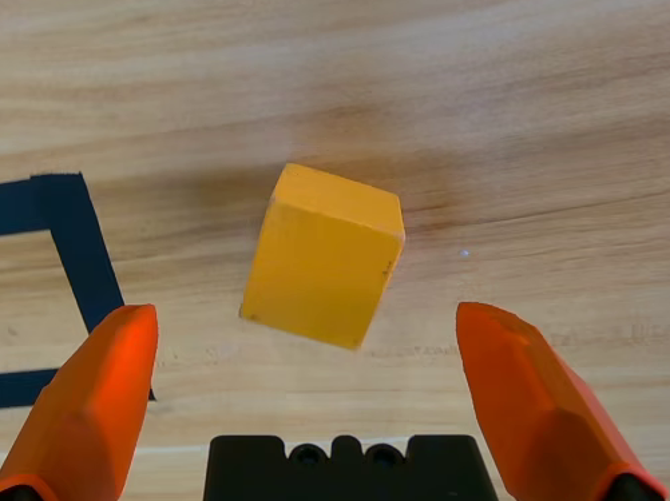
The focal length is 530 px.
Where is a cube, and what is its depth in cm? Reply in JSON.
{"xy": [324, 254], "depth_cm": 14.6}
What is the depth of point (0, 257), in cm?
20.4
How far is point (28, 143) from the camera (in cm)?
18.0
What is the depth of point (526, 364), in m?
0.114
